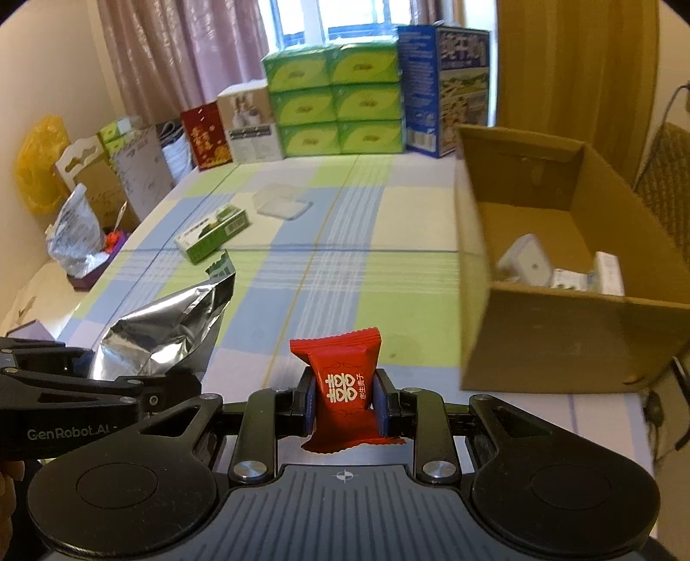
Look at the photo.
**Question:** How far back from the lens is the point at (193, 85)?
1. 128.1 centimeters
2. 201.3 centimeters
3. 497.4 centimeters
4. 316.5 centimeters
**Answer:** 1. 128.1 centimeters

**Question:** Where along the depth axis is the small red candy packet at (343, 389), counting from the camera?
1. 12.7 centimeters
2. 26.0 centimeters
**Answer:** 1. 12.7 centimeters

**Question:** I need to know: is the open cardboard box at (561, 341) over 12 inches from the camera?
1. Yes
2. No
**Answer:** 2. No

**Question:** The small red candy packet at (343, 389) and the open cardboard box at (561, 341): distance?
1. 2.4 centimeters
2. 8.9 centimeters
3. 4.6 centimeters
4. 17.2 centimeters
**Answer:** 4. 17.2 centimeters

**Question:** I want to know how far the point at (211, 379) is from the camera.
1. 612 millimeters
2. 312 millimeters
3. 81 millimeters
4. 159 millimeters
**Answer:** 2. 312 millimeters

